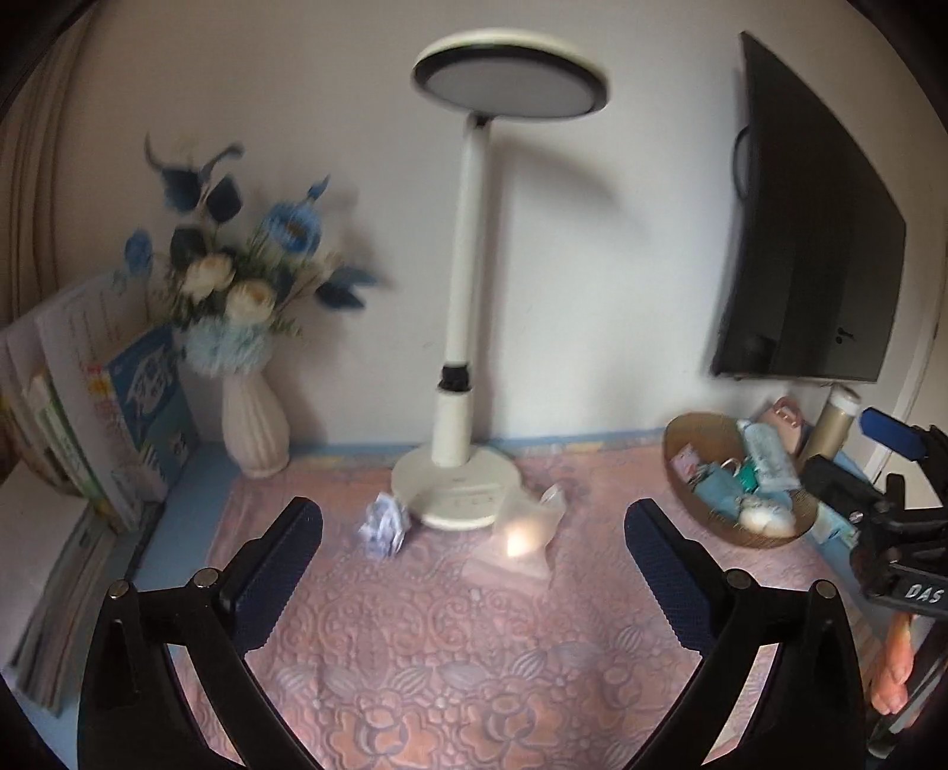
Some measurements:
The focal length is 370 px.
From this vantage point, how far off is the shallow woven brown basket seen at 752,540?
28.5 cm

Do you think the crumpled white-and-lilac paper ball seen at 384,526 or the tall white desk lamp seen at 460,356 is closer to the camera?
The crumpled white-and-lilac paper ball

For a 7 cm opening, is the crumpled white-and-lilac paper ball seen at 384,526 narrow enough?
Yep

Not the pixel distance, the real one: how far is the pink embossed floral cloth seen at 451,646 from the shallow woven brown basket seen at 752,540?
33.1 cm

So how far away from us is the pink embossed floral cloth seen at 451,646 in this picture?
25.8 cm

